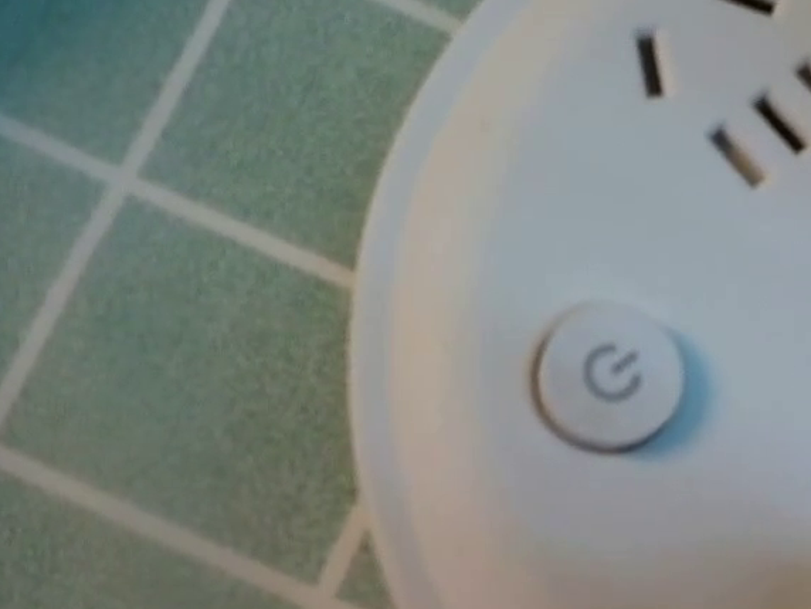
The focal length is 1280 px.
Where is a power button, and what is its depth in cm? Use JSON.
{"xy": [607, 359], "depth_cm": 13.0}
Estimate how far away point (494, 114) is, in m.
0.140
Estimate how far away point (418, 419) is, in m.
0.132
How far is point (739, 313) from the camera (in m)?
0.134
